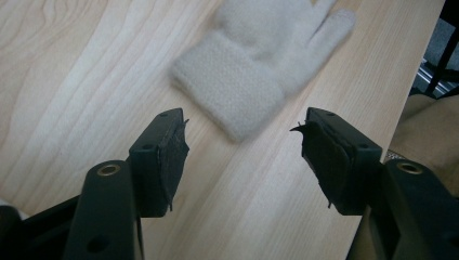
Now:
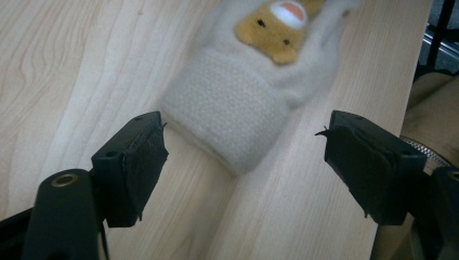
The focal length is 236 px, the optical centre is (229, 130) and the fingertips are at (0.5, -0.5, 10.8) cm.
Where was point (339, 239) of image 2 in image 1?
[324, 222]
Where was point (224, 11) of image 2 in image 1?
[241, 2]
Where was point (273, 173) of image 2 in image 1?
[270, 150]
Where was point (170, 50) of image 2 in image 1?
[190, 19]
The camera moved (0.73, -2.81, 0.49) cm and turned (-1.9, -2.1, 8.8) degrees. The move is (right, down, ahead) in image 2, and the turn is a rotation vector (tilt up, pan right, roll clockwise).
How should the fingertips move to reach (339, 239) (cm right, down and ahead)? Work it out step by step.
In image 1: (324, 222)
Lens distortion: small
Corrected for the turn = (324, 222) rotated by (1.9, 2.1, -8.8) degrees = (346, 198)
Parallax in y = 198 − 239 = -41 px
Pixels from centre = 198 − 130 = 68 px
Depth = (focal length × move down − pixels from centre × move ahead) / parallax = (236 × (-2.81) − 68 × 0.49) / (-41) = (-663.16 − 33.32) / (-41) = -696.48 / (-41) = 17.0 cm
Right of the camera ≈ 8.0 cm
Down from the camera ≈ 8.0 cm
Offset = (right, down, depth) − fingertips = (8.0, 8.0, 17.0) − (0.5, -0.5, 10.8) = (7.5, 8.5, 6.2) cm
Between the fingers? no
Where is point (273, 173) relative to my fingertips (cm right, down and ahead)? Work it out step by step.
In image 1: (270, 150)
Lens distortion: small
Corrected for the turn = (270, 150) rotated by (1.9, 2.1, -8.8) degrees = (281, 135)
Parallax in y = 135 − 173 = -38 px
Pixels from centre = 135 − 130 = 5 px
Depth = (focal length × move down − pixels from centre × move ahead) / parallax = (236 × (-2.81) − 5 × 0.49) / (-38) = (-663.16 − 2.45) / (-38) = -665.61 / (-38) = 17.5 cm
Right of the camera = (x − centre x) × depth / focal length = (273 − 229) × 17.5 / 236 = 3.3 cm
Down from the camera = (y − centre y) × depth / focal length = (173 − 130) × 17.5 / 236 = 3.2 cm
Offset = (right, down, depth) − fingertips = (3.3, 3.2, 17.5) − (0.5, -0.5, 10.8) = (2.8, 3.7, 6.7) cm
Between the fingers? no
